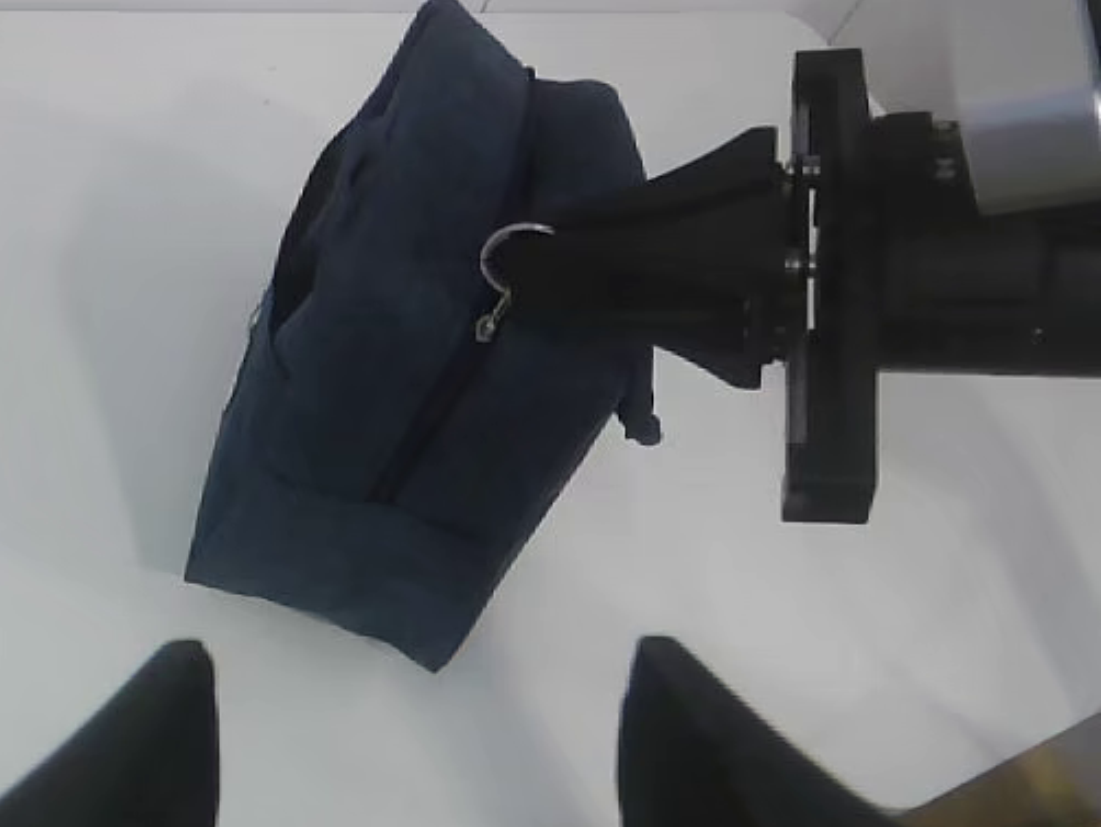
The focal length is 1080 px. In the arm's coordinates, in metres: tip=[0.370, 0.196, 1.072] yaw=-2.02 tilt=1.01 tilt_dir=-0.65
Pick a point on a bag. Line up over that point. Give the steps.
Bag: pixel (406, 424)
Where the gripper would land: below the picture
Gap right in the picture ≈ 0.052 m
Gap up in the picture ≈ 0.160 m
Picture right, in the arm's axes = (cos(yaw), sin(yaw)) = (cos(-2.02), sin(-2.02)) = (-0.434, -0.901)
Picture up, in the arm's axes = (-sin(yaw), cos(yaw)) = (0.901, -0.434)
Move = gap right × picture right + gap up × picture up = 0.052 × (-0.434, -0.901) + 0.160 × (0.901, -0.434) = (0.122, -0.116) m
Goal = tip + move = (0.370, 0.196) + (0.122, -0.116) = (0.492, 0.080) m
Length of the move = √(0.122² + (-0.116)²) = 0.168 m
Lined up before moving (within 0.02 m)? 0.168 ≥ 0.02, so no
